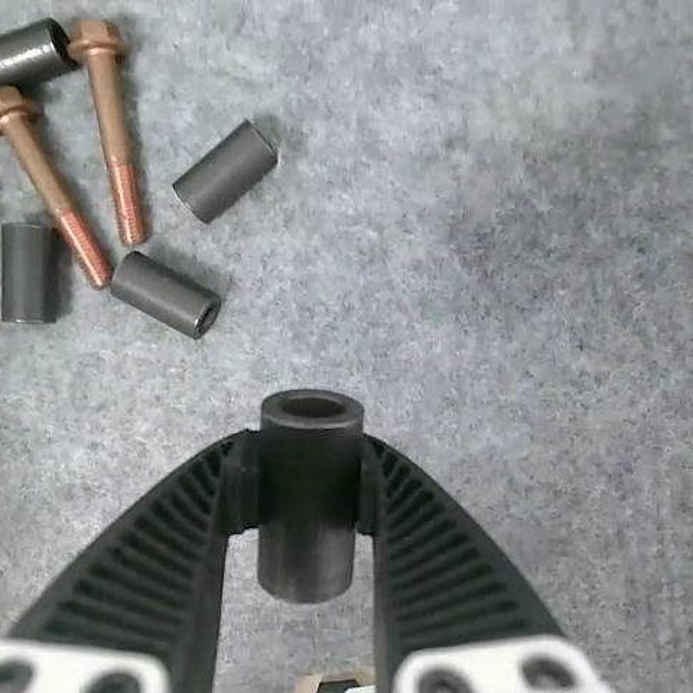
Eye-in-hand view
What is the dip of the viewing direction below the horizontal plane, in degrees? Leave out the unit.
85
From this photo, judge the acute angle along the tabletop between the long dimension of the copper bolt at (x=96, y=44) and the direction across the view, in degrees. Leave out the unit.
87
